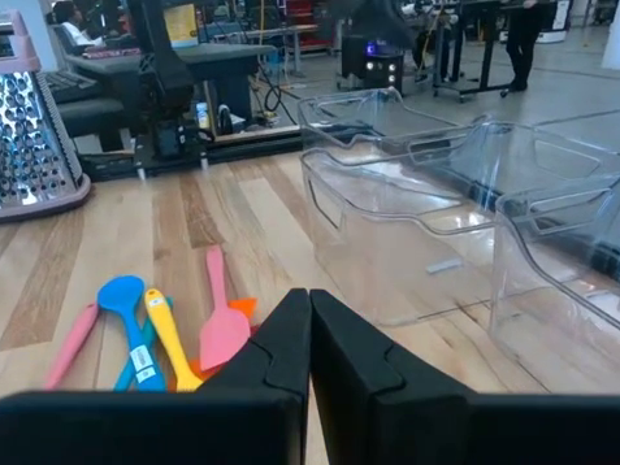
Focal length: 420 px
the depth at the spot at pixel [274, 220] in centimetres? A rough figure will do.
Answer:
53 cm.
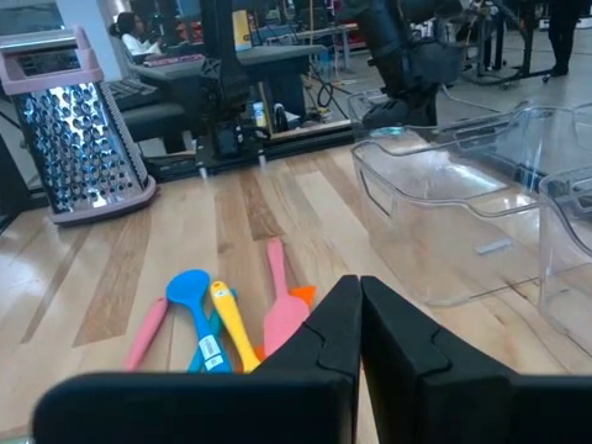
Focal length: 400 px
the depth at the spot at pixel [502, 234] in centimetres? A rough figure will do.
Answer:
33 cm.
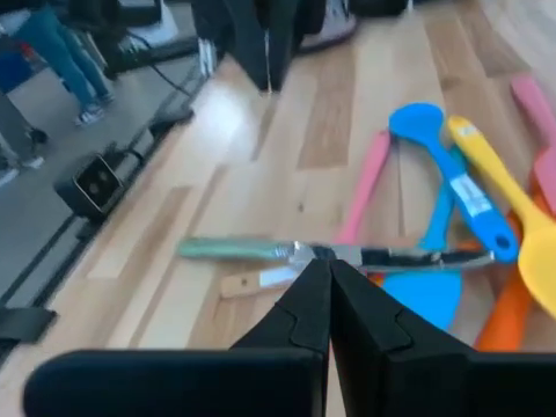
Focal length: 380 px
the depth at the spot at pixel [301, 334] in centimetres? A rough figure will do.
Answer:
6 cm.
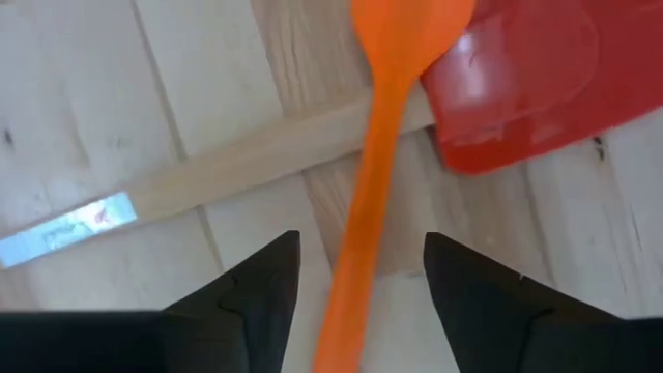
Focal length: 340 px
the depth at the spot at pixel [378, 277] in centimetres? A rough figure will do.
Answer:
13 cm.
